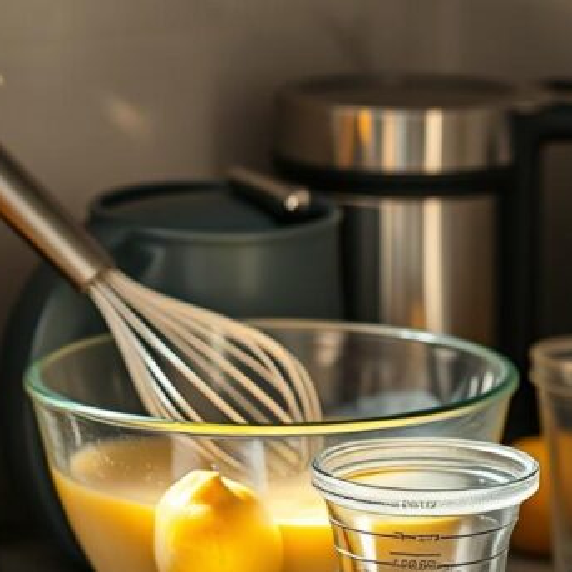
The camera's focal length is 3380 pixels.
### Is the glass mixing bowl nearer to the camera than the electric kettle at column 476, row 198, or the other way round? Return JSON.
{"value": "glass mixing bowl"}

